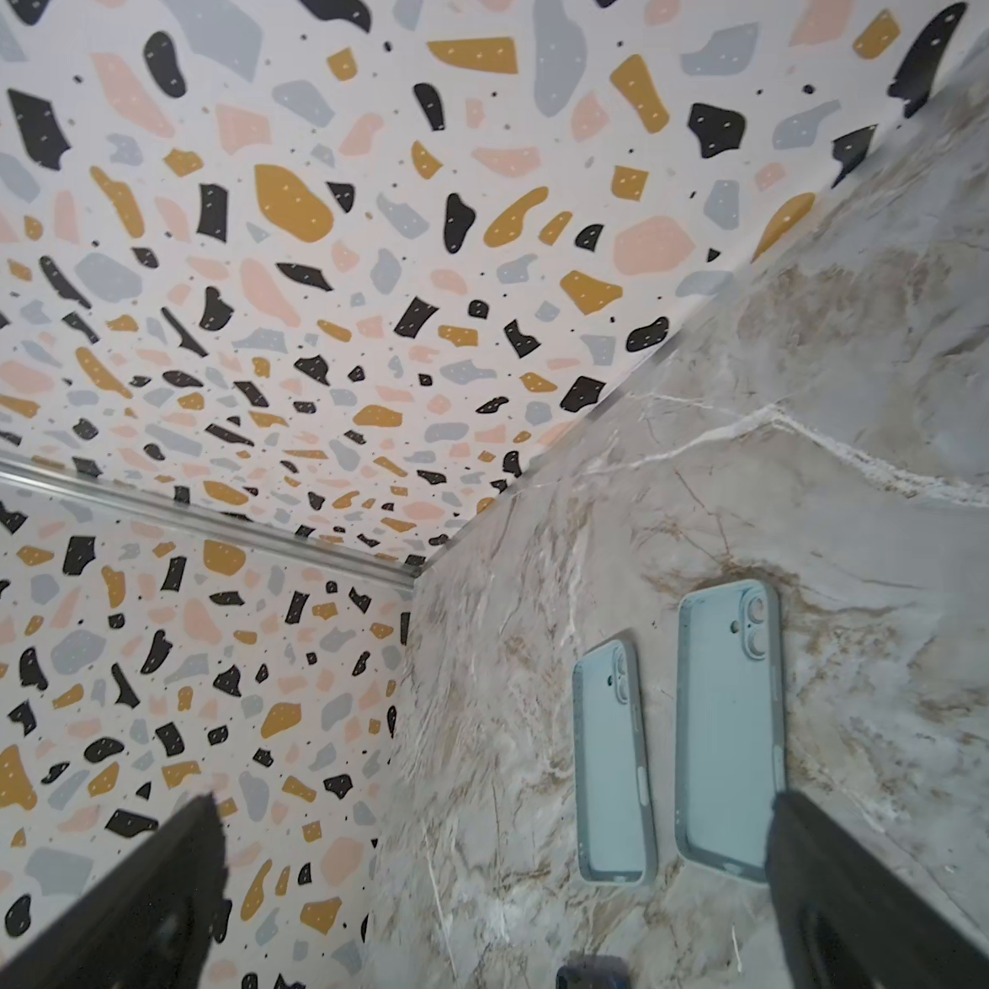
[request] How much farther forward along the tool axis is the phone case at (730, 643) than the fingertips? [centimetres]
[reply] 21.6 cm
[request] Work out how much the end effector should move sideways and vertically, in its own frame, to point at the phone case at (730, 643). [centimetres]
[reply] 14.2 cm to the right, 14.2 cm down
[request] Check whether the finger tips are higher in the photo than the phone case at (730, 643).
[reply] no
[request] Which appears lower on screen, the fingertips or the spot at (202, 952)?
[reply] the spot at (202, 952)
